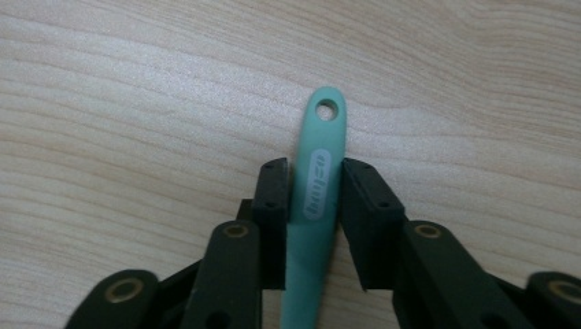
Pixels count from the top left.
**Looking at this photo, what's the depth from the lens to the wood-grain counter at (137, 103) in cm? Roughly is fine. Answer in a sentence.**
I'd estimate 11 centimetres.

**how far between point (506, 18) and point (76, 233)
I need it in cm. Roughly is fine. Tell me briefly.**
About 18 centimetres, straight-line.

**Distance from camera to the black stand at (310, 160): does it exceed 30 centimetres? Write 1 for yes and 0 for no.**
I don't see any black stand in this image.

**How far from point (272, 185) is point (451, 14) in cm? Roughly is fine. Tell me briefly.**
Straight line: 10 centimetres.

